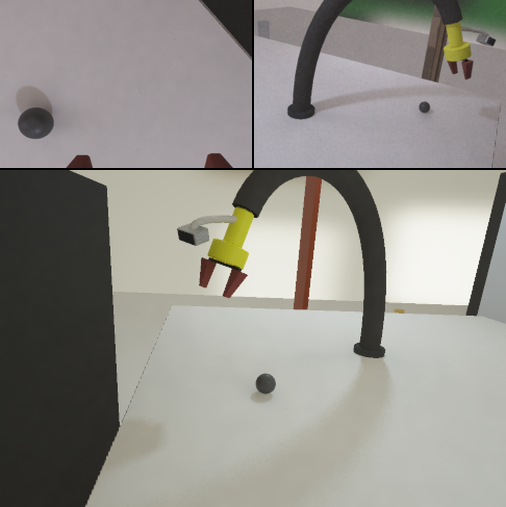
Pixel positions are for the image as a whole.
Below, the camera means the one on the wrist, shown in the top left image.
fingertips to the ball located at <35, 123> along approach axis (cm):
12
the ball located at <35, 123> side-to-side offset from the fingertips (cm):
left by 14
